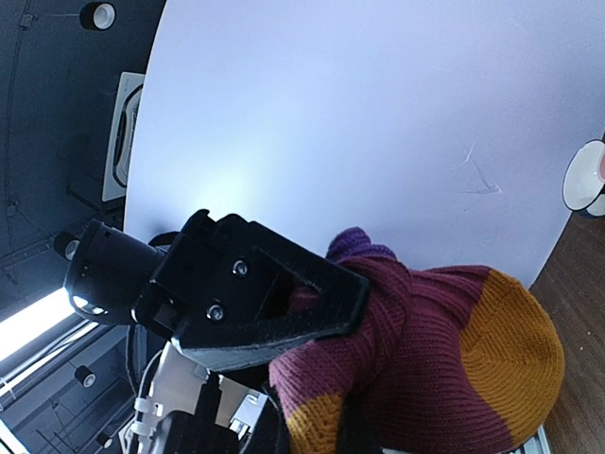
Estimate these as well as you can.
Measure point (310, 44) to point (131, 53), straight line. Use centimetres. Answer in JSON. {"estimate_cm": 223.3}
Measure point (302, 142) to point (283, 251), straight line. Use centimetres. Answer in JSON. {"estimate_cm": 50.7}
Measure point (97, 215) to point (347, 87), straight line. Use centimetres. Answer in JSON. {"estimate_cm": 261.5}
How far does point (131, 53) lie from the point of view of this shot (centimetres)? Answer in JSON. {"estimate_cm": 199.3}
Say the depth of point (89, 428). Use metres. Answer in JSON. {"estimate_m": 2.465}
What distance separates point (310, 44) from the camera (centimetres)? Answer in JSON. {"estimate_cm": 53.6}
